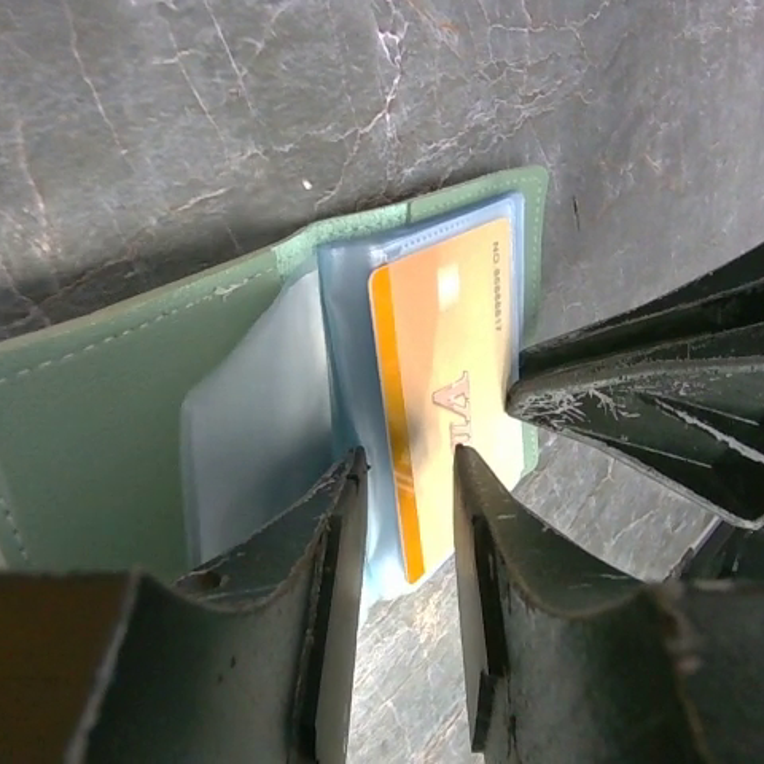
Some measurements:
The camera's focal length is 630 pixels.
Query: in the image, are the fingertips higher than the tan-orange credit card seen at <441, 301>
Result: no
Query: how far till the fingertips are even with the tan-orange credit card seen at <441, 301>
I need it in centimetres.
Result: 3
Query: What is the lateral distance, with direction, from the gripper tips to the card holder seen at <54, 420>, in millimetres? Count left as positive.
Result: 57
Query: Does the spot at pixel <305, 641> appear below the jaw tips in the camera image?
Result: yes
